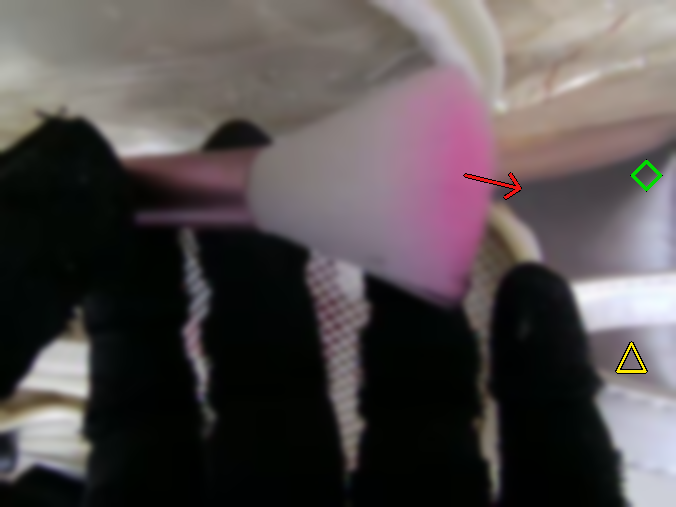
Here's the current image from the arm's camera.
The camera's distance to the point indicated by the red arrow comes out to 46.6 cm.
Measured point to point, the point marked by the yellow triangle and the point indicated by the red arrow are 15.1 cm apart.
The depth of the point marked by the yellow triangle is 41.3 cm.
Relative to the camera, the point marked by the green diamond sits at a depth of 41.9 cm.
